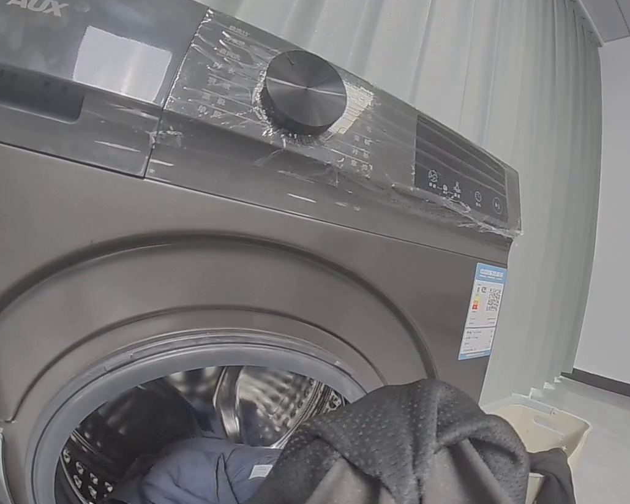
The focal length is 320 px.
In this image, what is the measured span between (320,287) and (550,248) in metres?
1.70

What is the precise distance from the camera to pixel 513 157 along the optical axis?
1166 millimetres

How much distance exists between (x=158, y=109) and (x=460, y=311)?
0.32 m

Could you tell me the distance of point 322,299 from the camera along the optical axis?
252 mm

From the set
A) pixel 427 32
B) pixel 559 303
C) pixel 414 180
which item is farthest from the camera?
pixel 559 303

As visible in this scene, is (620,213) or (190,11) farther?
(620,213)

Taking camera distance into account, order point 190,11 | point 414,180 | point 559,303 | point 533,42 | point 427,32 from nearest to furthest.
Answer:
point 190,11, point 414,180, point 427,32, point 533,42, point 559,303

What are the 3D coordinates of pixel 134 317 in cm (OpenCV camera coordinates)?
(-11.9, 4.3, 20.2)

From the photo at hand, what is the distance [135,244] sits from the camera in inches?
7.53

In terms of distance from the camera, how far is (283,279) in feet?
0.78

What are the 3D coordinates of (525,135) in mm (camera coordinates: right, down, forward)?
(957, -552, 1198)

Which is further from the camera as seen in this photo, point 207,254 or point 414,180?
point 414,180

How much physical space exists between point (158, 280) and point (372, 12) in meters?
1.02

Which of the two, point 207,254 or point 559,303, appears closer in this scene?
point 207,254

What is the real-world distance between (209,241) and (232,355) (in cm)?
7.9

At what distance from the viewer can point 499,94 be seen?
1.09 metres

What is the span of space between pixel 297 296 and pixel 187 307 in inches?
3.08

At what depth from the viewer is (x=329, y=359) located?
258 millimetres

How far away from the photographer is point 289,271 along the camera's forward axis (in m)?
0.24

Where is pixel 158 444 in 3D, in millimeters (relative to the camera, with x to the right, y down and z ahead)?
(-277, 318, 486)

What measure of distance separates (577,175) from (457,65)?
125.2cm

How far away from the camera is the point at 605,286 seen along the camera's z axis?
5.410 feet

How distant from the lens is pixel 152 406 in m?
0.49
